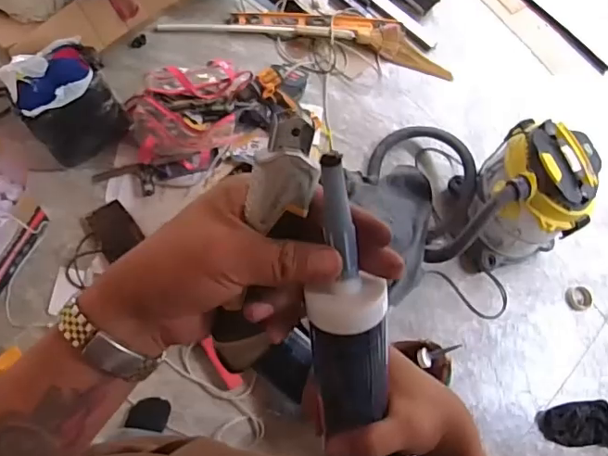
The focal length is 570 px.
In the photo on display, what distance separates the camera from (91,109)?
1512 mm

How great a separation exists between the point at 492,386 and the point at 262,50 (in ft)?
4.131

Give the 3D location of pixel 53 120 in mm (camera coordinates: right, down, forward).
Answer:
(-688, -314, 1467)

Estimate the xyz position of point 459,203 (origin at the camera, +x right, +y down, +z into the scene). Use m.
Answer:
(0.460, -0.076, 1.629)

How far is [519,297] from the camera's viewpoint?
5.587 ft

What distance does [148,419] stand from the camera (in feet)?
4.436

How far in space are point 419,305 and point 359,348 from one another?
1.331 meters

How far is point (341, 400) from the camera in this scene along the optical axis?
1.153 ft

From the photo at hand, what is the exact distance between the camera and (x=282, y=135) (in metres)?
0.288

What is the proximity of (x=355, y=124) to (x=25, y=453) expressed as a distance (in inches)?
62.98

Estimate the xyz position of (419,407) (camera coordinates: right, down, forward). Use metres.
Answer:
(0.082, 0.118, 0.369)

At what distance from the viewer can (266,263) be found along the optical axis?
289 mm

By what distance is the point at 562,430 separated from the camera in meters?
1.531

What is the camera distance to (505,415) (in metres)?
1.564

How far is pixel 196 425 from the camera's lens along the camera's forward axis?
1385 millimetres
